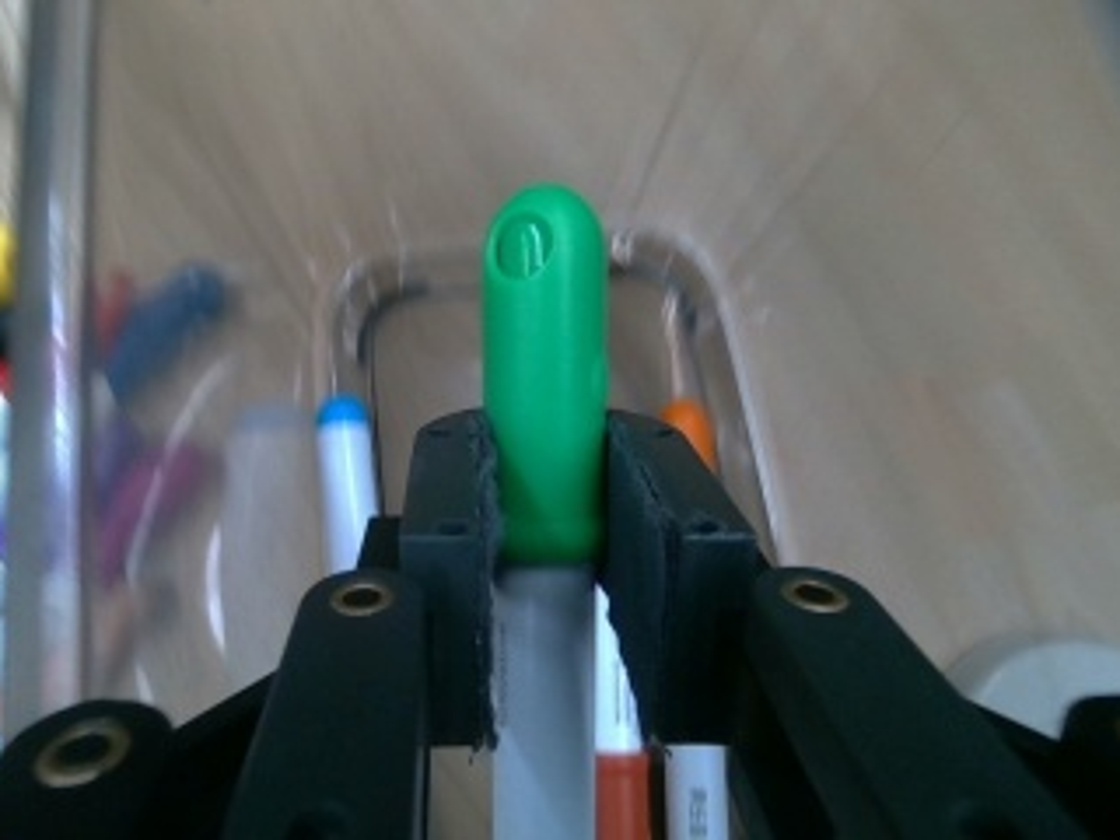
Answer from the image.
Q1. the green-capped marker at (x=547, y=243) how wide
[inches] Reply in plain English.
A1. For the green-capped marker at (x=547, y=243), the width is 0.7 inches.

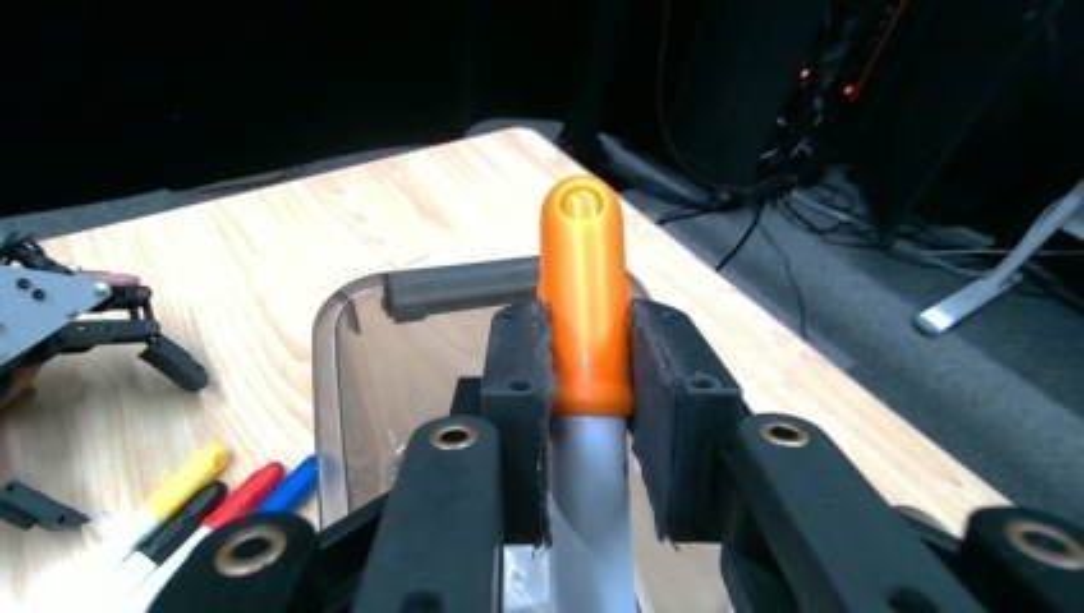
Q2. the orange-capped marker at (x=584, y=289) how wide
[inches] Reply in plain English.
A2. For the orange-capped marker at (x=584, y=289), the width is 0.7 inches.

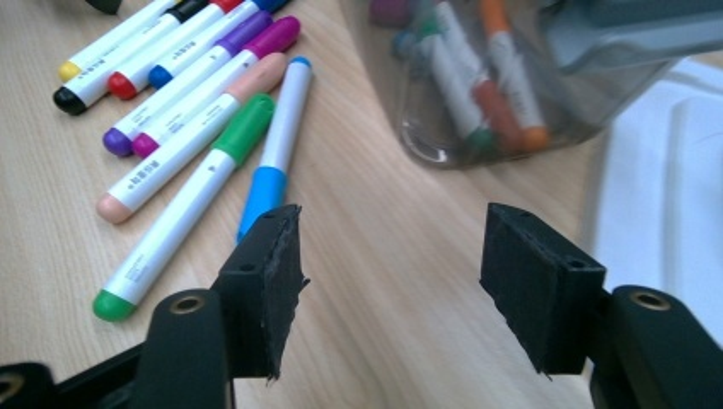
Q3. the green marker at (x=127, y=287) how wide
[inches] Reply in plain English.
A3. For the green marker at (x=127, y=287), the width is 0.5 inches.

